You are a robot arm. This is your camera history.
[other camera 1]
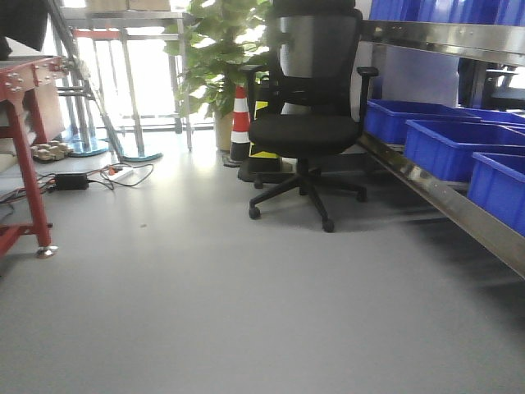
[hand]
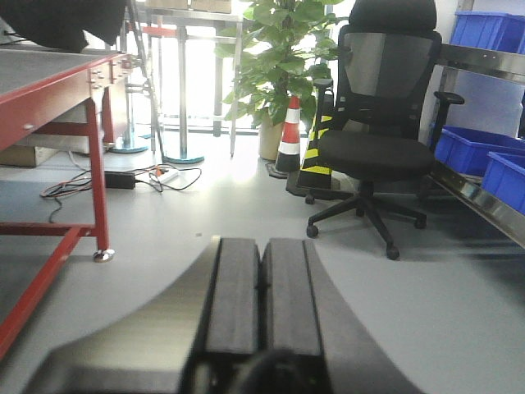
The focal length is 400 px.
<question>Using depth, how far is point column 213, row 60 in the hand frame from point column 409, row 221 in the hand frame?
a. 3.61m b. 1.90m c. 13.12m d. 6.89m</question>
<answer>b.</answer>
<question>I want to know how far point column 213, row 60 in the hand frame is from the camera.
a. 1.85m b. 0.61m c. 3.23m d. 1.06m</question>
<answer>c.</answer>
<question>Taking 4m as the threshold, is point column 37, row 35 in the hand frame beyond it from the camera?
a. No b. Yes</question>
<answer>a.</answer>
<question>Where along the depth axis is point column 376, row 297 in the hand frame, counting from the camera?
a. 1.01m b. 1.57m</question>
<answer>b.</answer>
